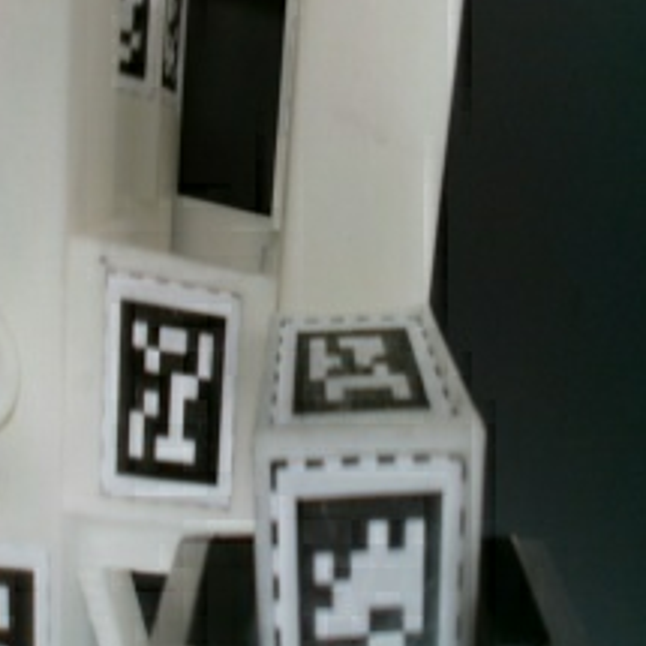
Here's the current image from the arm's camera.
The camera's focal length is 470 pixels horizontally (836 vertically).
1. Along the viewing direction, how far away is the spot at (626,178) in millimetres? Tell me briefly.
Somewhere near 202 millimetres.
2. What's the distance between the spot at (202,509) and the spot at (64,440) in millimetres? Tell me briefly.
About 28 millimetres.
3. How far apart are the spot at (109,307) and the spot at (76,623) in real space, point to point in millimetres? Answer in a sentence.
That's roughly 43 millimetres.
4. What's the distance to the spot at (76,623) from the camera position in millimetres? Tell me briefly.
Estimated at 106 millimetres.
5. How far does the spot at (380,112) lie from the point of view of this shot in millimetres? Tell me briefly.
92 millimetres or so.
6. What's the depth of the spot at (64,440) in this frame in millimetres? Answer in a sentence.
I'd estimate 95 millimetres.
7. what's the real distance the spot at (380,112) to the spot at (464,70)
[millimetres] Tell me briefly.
Straight line: 115 millimetres.
